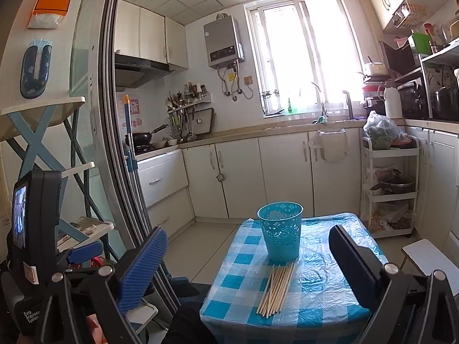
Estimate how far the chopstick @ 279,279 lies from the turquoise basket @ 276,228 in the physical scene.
About 14.7 cm apart.
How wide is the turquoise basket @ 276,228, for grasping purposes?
The turquoise basket @ 276,228: about 11.1 cm.
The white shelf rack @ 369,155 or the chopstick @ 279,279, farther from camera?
The white shelf rack is deeper.
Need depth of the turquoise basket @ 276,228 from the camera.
That's 53.1 cm.
